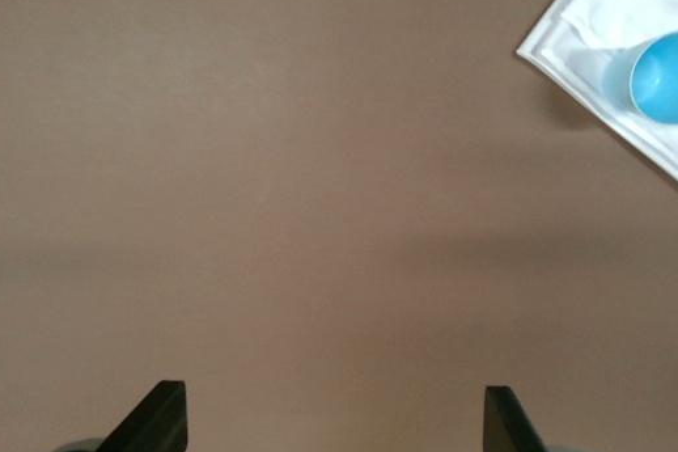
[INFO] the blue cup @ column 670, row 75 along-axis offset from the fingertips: 29.9 cm
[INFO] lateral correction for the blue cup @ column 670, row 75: right
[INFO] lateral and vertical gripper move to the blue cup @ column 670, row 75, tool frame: 27.9 cm to the right and 16.3 cm up
